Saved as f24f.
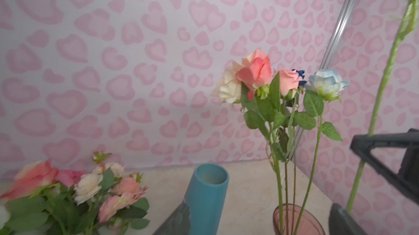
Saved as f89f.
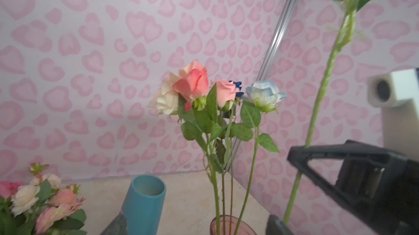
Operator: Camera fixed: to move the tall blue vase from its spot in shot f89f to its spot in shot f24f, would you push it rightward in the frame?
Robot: yes
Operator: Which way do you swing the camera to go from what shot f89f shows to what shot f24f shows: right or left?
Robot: left
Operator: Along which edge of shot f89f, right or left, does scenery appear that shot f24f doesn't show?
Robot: right
